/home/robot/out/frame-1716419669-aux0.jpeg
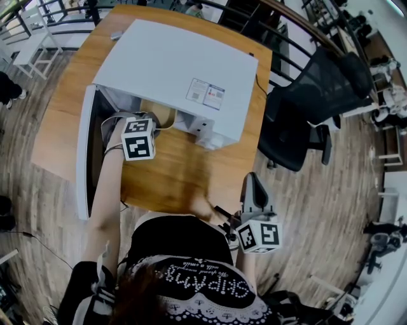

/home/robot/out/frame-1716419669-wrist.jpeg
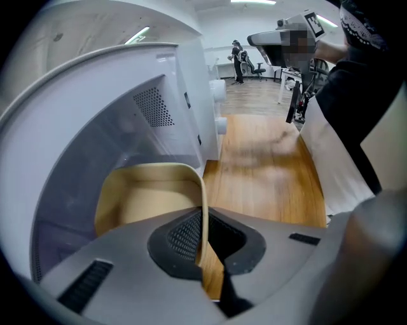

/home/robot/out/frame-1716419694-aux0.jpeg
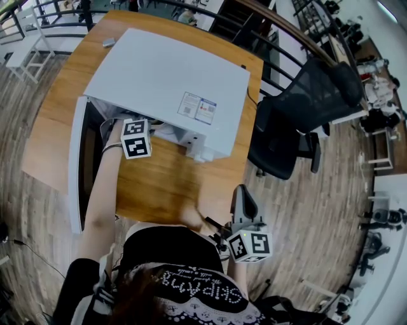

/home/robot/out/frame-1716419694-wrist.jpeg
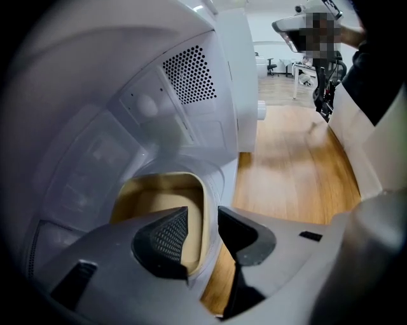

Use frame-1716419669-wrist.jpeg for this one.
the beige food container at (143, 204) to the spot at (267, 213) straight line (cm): 23.9
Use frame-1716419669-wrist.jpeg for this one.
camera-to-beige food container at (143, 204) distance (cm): 13.8
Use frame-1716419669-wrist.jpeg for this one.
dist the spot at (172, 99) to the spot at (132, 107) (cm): 7.3
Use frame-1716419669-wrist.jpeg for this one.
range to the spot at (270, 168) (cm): 21.8
